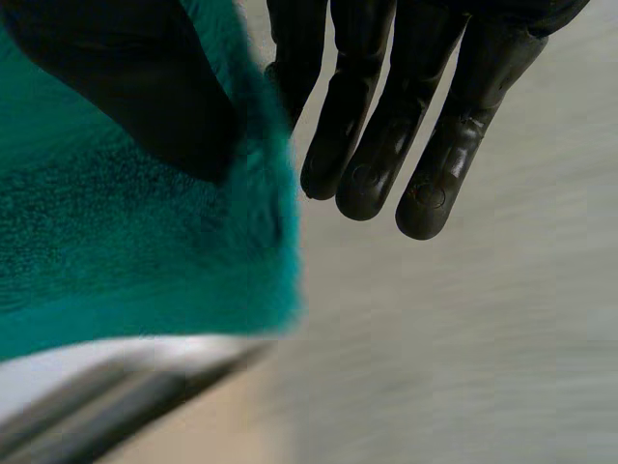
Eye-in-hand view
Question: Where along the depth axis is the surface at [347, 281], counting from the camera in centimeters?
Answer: About 57.0 cm.

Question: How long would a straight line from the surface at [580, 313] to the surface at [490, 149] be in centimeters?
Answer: About 27.4 cm.

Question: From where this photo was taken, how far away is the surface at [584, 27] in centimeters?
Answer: About 47.8 cm.

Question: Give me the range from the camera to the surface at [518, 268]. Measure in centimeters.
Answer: About 54.0 cm.

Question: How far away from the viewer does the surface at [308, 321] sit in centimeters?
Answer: About 58.8 cm.

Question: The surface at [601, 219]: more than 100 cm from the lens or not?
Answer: No.

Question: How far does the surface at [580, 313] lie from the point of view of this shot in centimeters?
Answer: About 54.2 cm.

